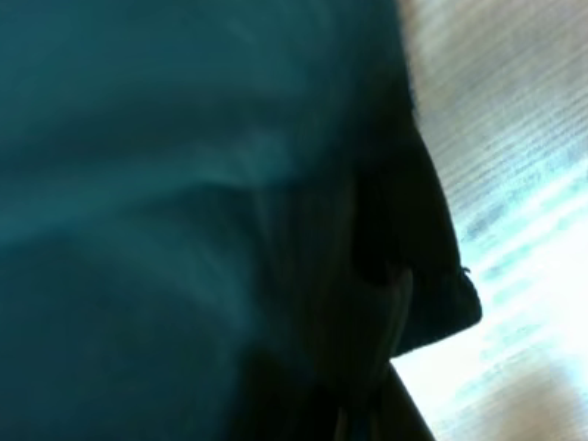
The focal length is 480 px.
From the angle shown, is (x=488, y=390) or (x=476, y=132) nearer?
(x=476, y=132)

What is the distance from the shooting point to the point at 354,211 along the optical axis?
0.168 metres

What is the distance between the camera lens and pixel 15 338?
0.217m

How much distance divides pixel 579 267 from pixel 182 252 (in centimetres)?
15.0

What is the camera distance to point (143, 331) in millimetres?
205

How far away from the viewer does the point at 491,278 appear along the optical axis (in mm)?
176

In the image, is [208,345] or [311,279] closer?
[311,279]

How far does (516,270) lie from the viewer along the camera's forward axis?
0.566ft

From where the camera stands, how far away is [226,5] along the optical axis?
0.487 feet

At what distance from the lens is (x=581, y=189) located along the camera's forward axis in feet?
0.504

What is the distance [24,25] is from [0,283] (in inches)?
4.06

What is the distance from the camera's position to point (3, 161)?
18.5 cm

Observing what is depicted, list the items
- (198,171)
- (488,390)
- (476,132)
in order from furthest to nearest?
(488,390) → (198,171) → (476,132)

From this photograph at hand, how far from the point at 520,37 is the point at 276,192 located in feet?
0.315

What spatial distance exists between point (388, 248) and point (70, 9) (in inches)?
5.07

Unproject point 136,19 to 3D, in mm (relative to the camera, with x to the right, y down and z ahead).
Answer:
(-49, -63, 155)

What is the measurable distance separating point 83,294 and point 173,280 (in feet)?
0.126

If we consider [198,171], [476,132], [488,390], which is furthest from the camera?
[488,390]

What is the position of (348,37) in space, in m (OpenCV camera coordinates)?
(0.017, -0.058, 0.149)

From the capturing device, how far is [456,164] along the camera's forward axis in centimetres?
16.0

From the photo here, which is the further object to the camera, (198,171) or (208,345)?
(208,345)

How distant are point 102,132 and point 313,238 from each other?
8.2cm

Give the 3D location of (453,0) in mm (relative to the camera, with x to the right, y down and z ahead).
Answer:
(48, -66, 138)
